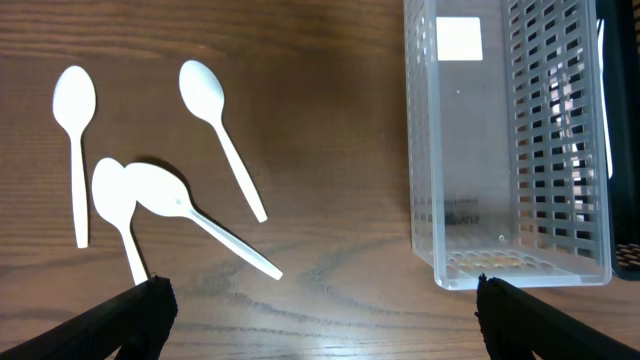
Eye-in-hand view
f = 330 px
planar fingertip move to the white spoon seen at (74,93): left by 9.1 inches, up by 0.5 inches
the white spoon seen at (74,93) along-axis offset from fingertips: 9.1 inches
